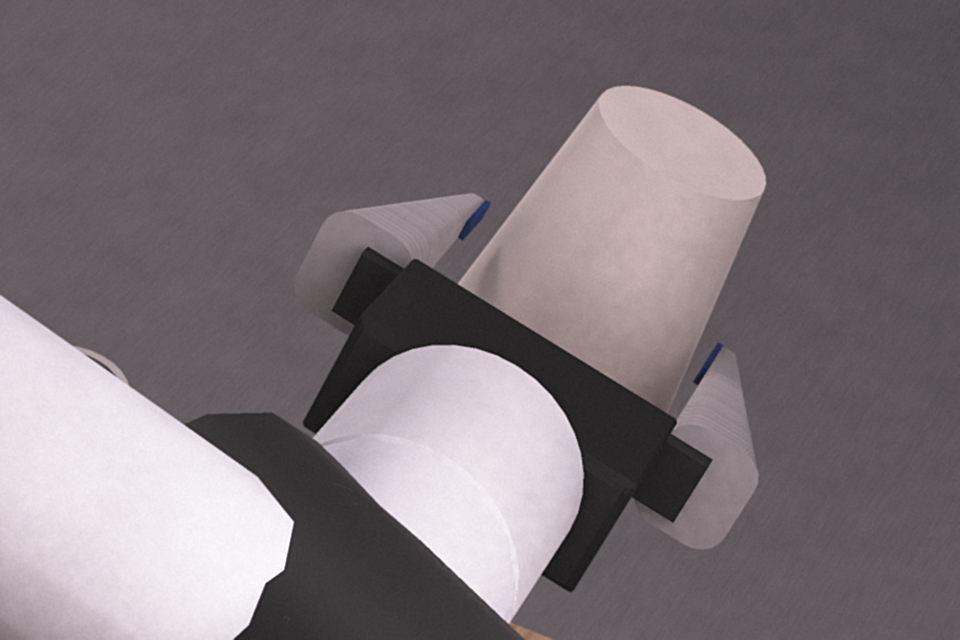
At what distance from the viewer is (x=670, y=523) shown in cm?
92.7

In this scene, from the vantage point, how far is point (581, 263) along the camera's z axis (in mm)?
978

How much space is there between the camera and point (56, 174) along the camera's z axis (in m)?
2.919

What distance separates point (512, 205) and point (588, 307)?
1.917 metres

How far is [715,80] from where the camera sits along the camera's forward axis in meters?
3.071

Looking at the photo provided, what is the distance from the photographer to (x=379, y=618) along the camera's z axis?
70.1 centimetres

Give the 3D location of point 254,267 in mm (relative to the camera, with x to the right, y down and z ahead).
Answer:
(-213, -50, 2810)

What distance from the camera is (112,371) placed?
3.840ft

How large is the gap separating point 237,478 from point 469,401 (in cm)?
11.7

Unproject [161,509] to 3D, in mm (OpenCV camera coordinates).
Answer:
(-75, 45, 699)

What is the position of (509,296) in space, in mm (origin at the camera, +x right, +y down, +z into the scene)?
(10, -8, 994)

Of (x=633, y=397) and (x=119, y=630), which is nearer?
(x=119, y=630)

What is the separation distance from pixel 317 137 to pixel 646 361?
6.579 ft

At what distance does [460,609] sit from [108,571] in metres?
0.085

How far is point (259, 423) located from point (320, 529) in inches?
1.95

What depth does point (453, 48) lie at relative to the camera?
10.193 ft

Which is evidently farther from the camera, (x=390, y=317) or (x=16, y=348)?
(x=390, y=317)

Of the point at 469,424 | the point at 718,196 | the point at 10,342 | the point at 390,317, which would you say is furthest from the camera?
the point at 718,196

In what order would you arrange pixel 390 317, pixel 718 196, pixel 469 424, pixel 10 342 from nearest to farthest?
pixel 10 342 → pixel 469 424 → pixel 390 317 → pixel 718 196

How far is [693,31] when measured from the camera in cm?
314.1

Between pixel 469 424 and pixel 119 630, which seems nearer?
pixel 119 630

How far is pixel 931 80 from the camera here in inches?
121.21

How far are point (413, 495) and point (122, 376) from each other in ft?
1.356
